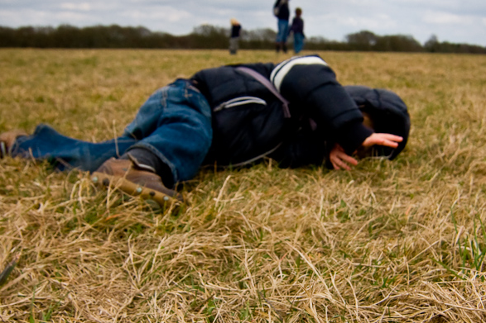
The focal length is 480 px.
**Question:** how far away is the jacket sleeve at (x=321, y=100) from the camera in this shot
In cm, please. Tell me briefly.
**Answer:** Relative to the camera, the jacket sleeve at (x=321, y=100) sits at a depth of 108.5 centimetres.

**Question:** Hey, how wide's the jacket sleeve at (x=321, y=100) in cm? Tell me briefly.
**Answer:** The width of the jacket sleeve at (x=321, y=100) is 10.7 centimetres.

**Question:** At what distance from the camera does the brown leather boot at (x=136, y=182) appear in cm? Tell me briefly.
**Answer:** The brown leather boot at (x=136, y=182) is at a depth of 92.7 centimetres.

